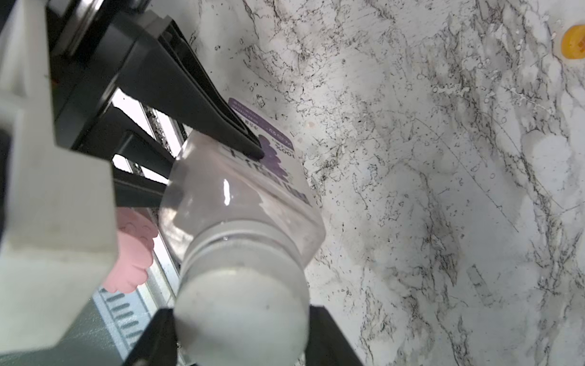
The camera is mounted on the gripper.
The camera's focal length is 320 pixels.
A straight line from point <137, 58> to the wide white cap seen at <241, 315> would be 9.1 centimeters long.
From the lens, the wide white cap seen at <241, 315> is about 8.8 centimeters away.
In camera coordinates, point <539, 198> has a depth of 38.7 centimeters.
